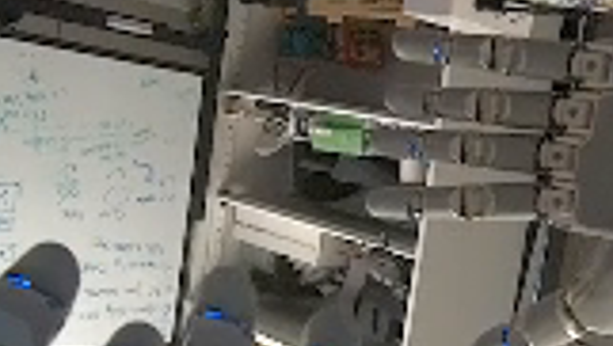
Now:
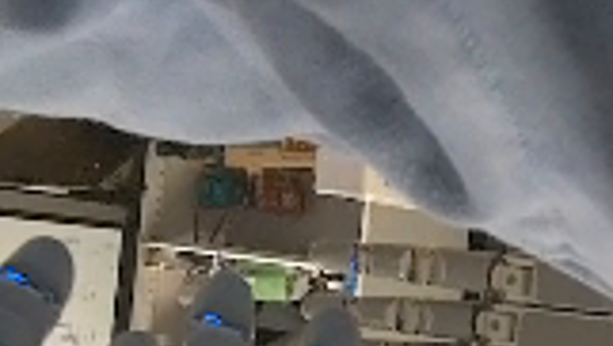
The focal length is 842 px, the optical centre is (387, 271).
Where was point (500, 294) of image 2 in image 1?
[580, 81]
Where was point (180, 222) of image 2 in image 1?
[260, 71]
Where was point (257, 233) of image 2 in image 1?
[334, 85]
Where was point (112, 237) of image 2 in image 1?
[193, 83]
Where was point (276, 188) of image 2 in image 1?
[355, 40]
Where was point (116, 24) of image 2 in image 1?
out of view
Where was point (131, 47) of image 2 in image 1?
out of view
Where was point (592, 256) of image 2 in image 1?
out of view
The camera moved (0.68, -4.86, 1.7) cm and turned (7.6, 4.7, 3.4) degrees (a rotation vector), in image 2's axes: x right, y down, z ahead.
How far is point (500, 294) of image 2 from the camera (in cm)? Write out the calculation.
Same point in image 1: (580, 81)
Lens distortion: small, but non-square pixels can throw off triangulation
Depth: about 42.3 cm
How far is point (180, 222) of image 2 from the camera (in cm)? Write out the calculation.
Same point in image 1: (260, 71)
Lens distortion: small, but non-square pixels can throw off triangulation
Depth: about 254.4 cm
